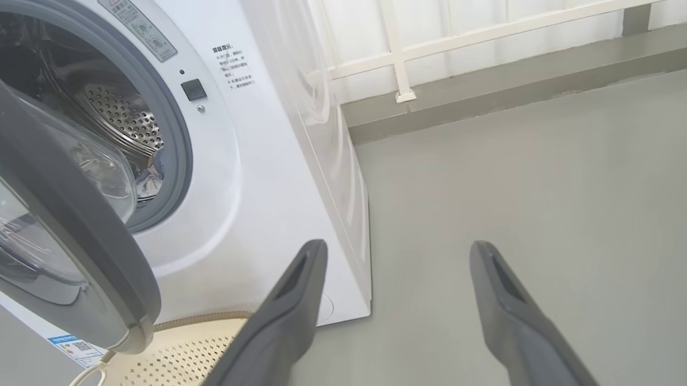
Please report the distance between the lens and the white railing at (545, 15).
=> 0.995m
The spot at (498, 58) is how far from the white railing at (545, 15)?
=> 0.200m
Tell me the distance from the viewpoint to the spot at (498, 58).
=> 1.167m
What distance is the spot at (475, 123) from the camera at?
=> 1.036m
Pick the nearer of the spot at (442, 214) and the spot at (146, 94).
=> The spot at (146, 94)
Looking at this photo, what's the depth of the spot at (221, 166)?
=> 0.472m
